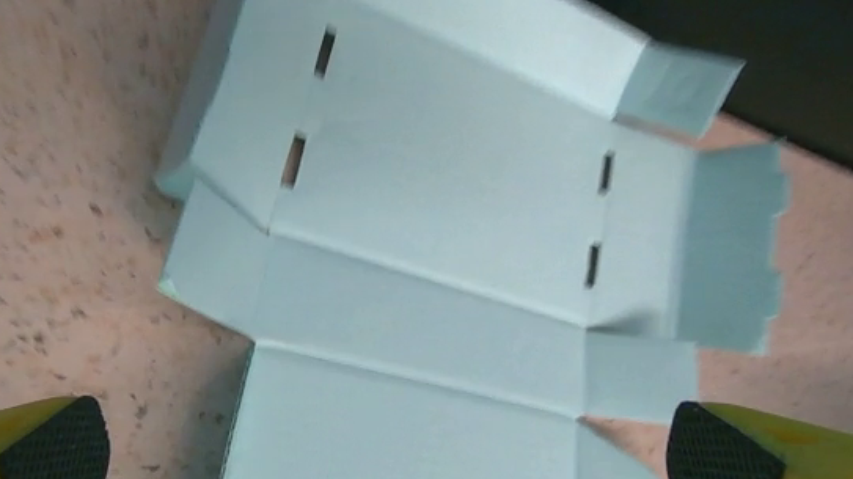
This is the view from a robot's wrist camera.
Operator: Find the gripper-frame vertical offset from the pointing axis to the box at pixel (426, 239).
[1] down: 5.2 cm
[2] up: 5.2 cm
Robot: [1] down: 5.2 cm
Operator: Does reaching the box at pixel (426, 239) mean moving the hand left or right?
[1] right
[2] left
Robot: [1] right
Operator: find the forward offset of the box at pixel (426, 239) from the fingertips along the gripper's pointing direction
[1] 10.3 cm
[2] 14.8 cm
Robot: [2] 14.8 cm
